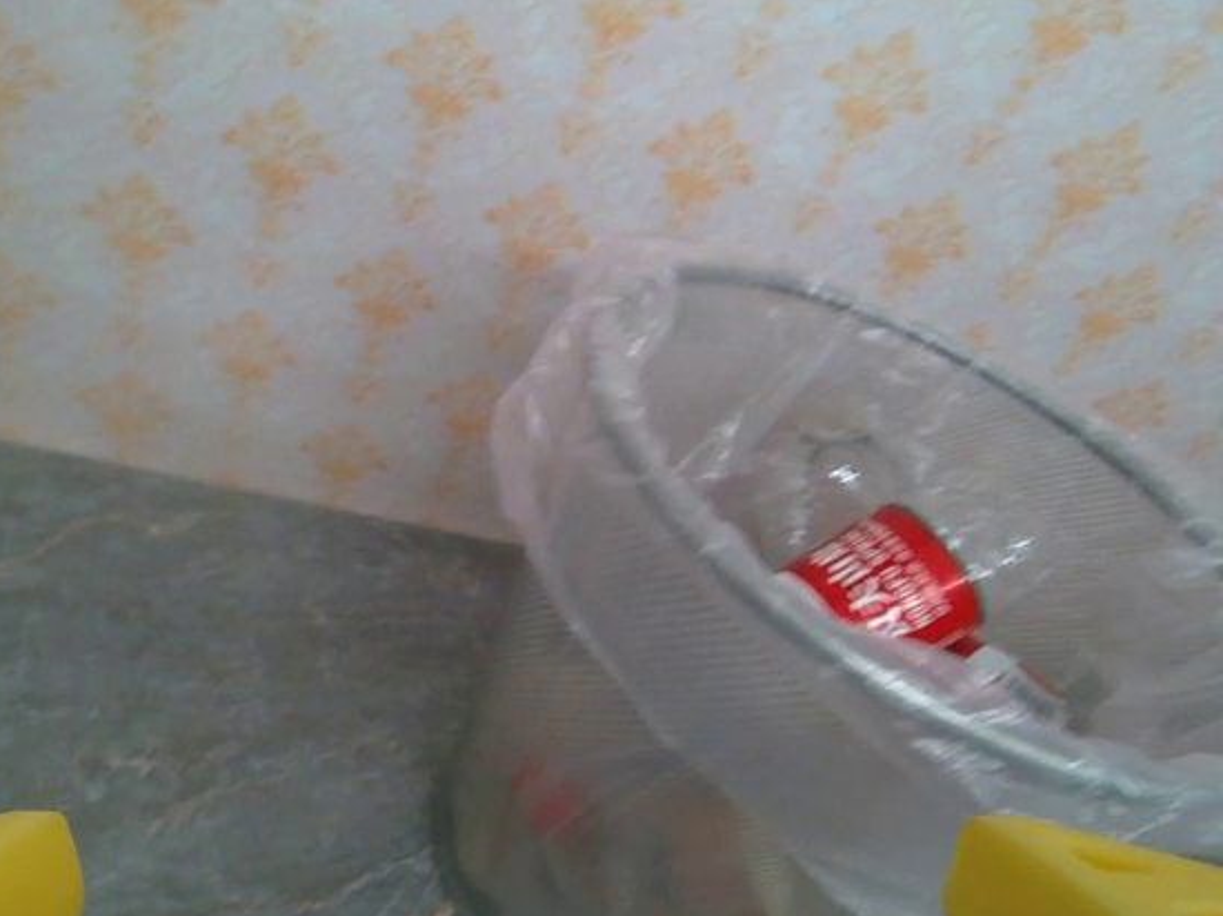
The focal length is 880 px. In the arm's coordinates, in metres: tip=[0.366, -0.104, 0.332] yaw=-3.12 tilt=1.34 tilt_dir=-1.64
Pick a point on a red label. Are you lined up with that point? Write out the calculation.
Red label: at (883, 574)
Where the gripper would land, going straight down: below the image
Gap right in the image ~ 0.174 m
Gap up in the image ~ 0.189 m
Image right, in the arm's axes = (cos(yaw), sin(yaw)) = (cos(-3.12), sin(-3.12)) = (-1.000, -0.022)
Image up, in the arm's axes = (-sin(yaw), cos(yaw)) = (0.022, -1.000)
Move = gap right * image right + gap up * image up = 0.174 * (-1.000, -0.022) + 0.189 * (0.022, -1.000) = (-0.170, -0.193) m
Target = tip + move = (0.366, -0.104) + (-0.170, -0.193) = (0.196, -0.297) m
Distance to move = sqrt((-0.170)**2 + (-0.193)**2) = 0.257 m
Lined up (within 0.02 m)? 0.257 >= 0.02, so no
